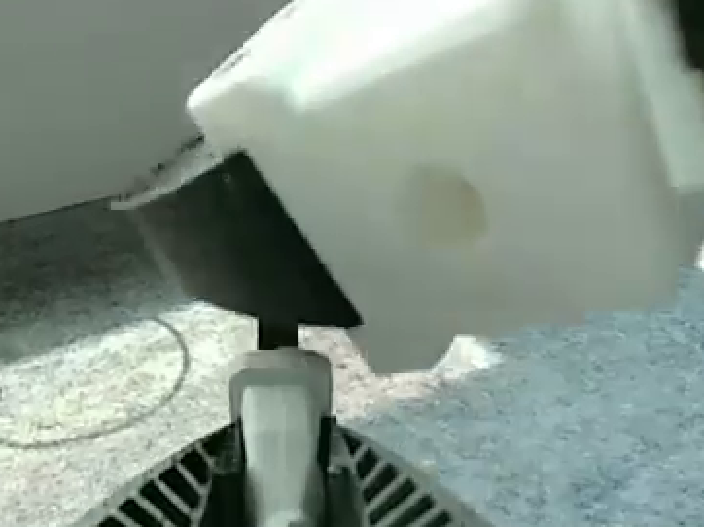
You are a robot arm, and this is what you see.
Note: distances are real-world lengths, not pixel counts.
Tell me how far it is between the spot at <277, 6> and the spot at <432, 339>. No need to be exact. Reply in plain English.
Between the spot at <277, 6> and the spot at <432, 339>, the distance is 16 inches.
The spot at <607, 92> vs the spot at <76, 496>, which is nearer the lens? Reply in plain English.
Looking at the spot at <607, 92> and the spot at <76, 496>, what sits nearer the lens is the spot at <607, 92>.
Report the depth value at the spot at <277, 6>. No need to be exact. Reply in plain English.
Seen from the camera, the spot at <277, 6> lies at a depth of 19 inches.
I'd like the distance from the camera to the spot at <282, 514>. No need to be exact. Reply in plain English.
The depth of the spot at <282, 514> is 5 inches.
What's the length of the vector from the spot at <607, 92> to the spot at <76, 496>? No need to be exact. Reply in plain English.
The Euclidean distance from the spot at <607, 92> to the spot at <76, 496> measures 9 inches.
How far is the spot at <432, 339> from me, looking through this camera? No need to be exact. Reply in plain English.
Looking through the camera, the spot at <432, 339> is about 4 inches away.
How far into the scene is the spot at <253, 209>, counting from the camera? No need to be exact. Reply in plain English.
The spot at <253, 209> is at a depth of 4 inches.
